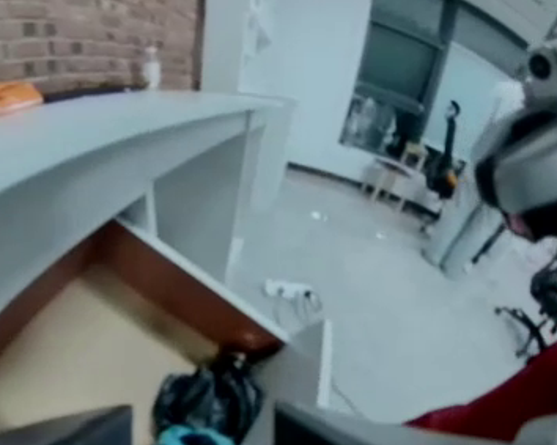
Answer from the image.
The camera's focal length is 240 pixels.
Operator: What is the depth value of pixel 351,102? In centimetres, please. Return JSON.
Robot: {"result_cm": 264.2}
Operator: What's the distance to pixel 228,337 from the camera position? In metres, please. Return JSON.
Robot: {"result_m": 0.275}
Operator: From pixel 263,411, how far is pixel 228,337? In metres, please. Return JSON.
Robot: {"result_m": 0.107}
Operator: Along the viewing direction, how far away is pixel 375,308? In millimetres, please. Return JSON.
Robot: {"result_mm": 1265}
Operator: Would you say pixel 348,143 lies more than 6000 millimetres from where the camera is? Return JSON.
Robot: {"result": false}
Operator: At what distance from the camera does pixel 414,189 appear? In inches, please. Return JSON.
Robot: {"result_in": 104.3}
